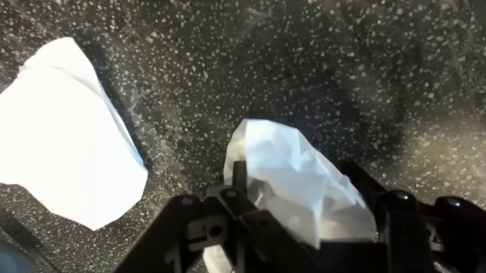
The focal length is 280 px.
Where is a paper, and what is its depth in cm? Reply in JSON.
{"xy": [70, 156], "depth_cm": 17.8}
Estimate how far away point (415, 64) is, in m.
0.133
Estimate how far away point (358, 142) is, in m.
0.156
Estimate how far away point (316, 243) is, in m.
0.098
